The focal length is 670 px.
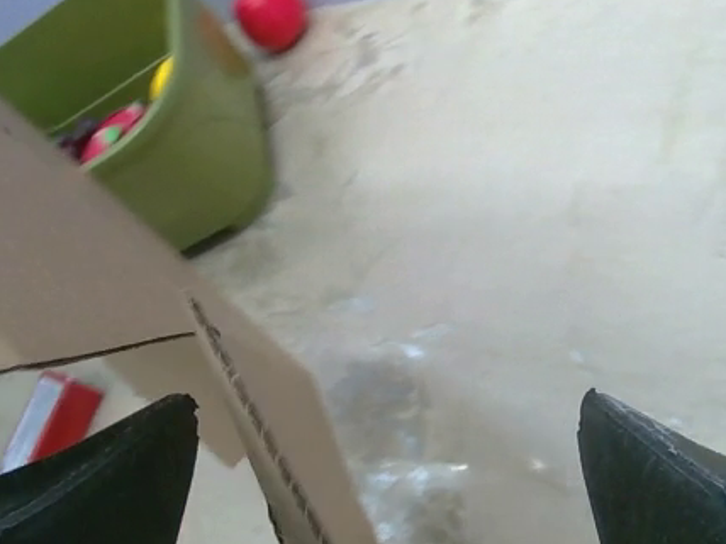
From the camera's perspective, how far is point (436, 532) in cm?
44.7

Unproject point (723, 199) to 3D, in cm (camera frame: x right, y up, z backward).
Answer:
(24.9, 5.0, -45.5)

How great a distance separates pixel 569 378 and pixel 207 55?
0.424 metres

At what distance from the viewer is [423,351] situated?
0.517m

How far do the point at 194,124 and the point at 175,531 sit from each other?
19.34 inches

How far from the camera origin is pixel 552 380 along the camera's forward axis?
456 millimetres

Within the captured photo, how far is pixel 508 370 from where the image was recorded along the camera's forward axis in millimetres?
476

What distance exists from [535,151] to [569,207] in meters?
0.065

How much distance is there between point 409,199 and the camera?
0.594 metres

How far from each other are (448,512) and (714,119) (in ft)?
1.127

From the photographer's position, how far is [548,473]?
0.428 meters

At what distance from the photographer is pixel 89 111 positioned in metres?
0.818

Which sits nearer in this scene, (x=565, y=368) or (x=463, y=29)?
(x=565, y=368)

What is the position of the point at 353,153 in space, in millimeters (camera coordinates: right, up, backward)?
(-8, 113, -655)

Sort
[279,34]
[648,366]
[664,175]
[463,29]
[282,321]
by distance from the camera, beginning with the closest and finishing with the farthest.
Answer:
[648,366]
[664,175]
[282,321]
[463,29]
[279,34]

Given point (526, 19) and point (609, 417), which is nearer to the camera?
point (609, 417)

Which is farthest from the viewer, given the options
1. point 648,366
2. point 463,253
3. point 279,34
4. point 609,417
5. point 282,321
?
point 279,34

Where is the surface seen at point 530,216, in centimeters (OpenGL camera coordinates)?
(13.2, 4.3, -52.5)

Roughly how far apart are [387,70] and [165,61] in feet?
0.870

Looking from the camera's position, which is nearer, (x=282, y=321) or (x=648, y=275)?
(x=648, y=275)

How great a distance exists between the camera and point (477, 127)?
0.592 m

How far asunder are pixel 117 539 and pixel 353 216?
52.3cm

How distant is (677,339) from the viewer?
0.426 meters
